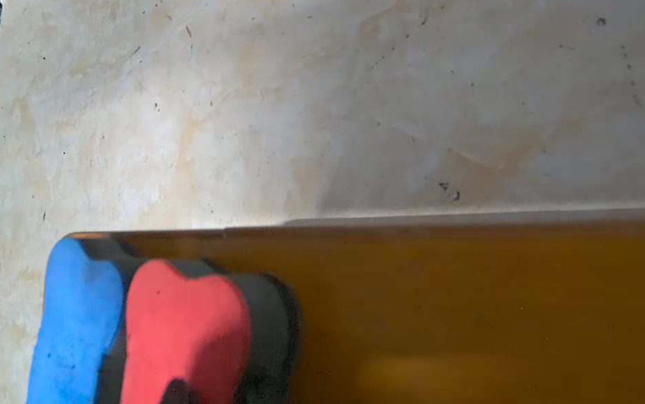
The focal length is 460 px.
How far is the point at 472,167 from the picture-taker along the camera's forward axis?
0.24m

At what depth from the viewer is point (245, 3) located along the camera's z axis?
311 mm

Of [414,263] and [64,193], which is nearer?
[414,263]

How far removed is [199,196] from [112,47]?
18.0 cm

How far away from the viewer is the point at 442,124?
0.25 m

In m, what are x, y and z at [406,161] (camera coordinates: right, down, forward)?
(0.040, -0.021, 0.253)

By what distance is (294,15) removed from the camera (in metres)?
0.29

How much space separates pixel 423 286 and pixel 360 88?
0.19 m

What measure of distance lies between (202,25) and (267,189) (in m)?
0.14

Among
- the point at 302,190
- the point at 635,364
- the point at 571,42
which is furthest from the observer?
the point at 302,190

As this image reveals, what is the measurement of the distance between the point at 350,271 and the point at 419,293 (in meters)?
0.01

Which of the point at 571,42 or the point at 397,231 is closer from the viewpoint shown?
the point at 397,231

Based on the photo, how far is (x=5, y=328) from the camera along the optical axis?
44.0 centimetres

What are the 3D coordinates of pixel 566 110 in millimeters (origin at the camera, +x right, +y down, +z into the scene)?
(99, -38, 224)

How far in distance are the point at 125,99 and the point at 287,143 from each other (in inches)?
6.90

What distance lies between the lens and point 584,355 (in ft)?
0.28

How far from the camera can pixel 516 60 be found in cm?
23.3

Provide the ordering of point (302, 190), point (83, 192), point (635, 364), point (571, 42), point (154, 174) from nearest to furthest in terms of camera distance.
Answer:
1. point (635, 364)
2. point (571, 42)
3. point (302, 190)
4. point (154, 174)
5. point (83, 192)

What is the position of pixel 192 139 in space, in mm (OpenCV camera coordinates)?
(-96, -43, 326)

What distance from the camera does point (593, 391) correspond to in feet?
0.28

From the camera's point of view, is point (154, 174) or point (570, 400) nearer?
point (570, 400)

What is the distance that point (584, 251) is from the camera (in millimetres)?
86
